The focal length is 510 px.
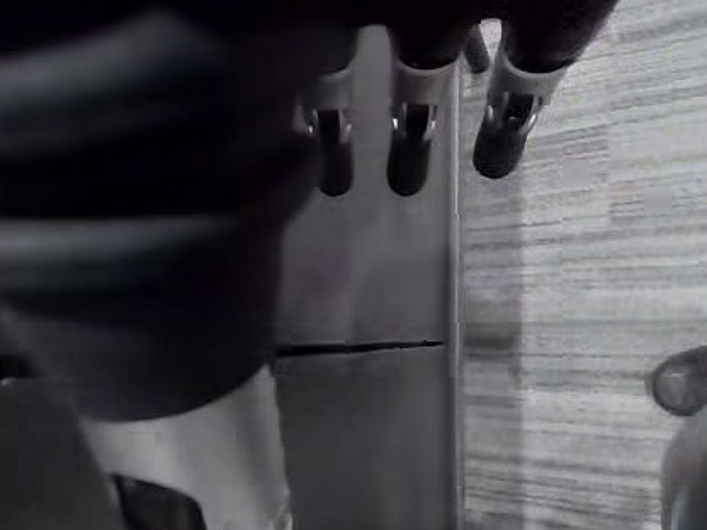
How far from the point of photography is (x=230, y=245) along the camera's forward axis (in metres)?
0.049

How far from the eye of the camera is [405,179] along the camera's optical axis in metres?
0.204

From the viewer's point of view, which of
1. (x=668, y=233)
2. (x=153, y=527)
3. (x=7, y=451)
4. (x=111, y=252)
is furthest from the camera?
(x=668, y=233)

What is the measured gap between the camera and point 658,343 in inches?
20.97

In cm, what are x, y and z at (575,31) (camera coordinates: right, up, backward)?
(3.8, 4.0, -9.4)

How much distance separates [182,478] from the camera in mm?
59

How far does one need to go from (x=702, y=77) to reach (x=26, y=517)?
2.110 ft

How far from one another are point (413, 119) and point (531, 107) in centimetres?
3.5

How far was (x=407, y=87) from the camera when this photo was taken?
0.154 metres

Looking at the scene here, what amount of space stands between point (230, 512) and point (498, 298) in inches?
22.56

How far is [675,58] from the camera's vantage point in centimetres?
54.7

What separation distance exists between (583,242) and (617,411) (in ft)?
0.605

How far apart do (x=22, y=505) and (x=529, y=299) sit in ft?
1.858

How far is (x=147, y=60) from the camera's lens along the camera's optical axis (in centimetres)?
4.1

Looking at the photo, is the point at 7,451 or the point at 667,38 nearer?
the point at 7,451

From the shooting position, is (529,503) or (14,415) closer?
(14,415)

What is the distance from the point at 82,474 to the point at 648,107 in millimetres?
610

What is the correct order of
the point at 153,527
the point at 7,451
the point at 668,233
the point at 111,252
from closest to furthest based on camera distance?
the point at 111,252
the point at 153,527
the point at 7,451
the point at 668,233

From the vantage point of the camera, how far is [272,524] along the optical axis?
71 millimetres

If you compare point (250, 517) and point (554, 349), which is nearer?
point (250, 517)

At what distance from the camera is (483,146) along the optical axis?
0.176 m

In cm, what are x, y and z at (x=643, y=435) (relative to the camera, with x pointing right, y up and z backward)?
(30.0, -17.8, -53.0)

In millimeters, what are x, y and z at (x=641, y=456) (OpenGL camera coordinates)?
(299, -199, -529)
